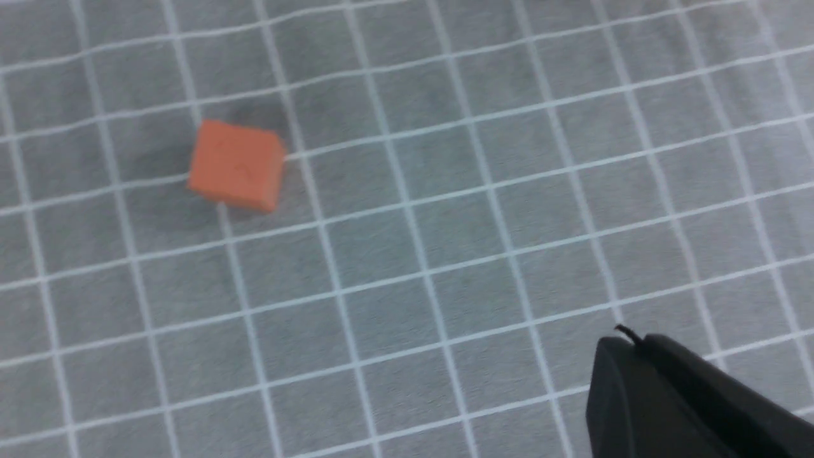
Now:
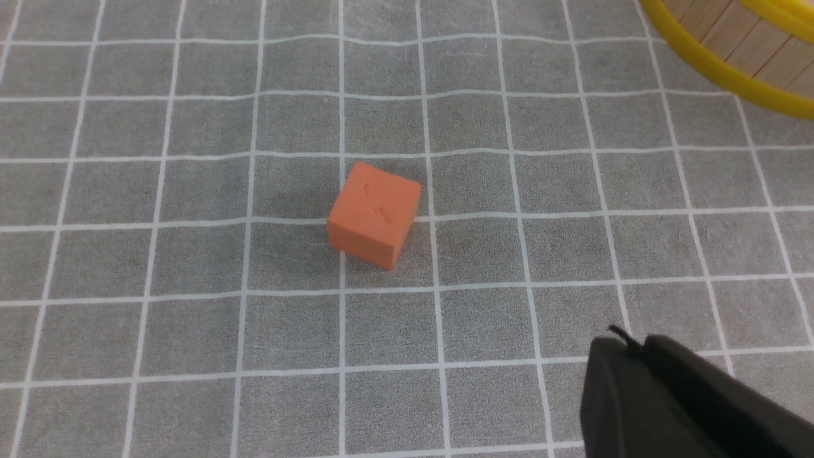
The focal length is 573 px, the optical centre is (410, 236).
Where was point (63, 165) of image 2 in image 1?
out of view
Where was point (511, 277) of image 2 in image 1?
[389, 200]
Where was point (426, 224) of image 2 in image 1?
[298, 161]
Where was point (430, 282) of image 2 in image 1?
[313, 218]
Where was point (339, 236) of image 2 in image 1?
[210, 192]
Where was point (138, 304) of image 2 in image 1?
[37, 285]
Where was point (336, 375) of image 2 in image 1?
[242, 318]
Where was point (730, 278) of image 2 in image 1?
[594, 164]
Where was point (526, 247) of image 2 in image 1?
[401, 166]
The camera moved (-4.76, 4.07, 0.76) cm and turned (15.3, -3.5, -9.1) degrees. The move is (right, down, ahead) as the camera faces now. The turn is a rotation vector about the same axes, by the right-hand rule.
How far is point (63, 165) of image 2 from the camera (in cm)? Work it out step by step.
In image 1: out of view, so can't triangulate
Estimated depth ≈ 30.6 cm
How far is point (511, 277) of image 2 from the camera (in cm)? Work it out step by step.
In image 1: (389, 200)
Lens distortion: small
Corrected for the turn = (389, 200) rotated by (-15.3, 3.5, 9.1) degrees = (418, 354)
Parallax in x = 418 - 511 = -93 px
Pixels from centre = 418 - 410 = 8 px
Depth = (focal length * move right - pixels from centre * move ahead) / parallax = (573 * (-4.76) - 8 * 0.76) / (-93) = (-2727.48 - 6.08) / (-93) = -2733.56 / (-93) = 29.4 cm
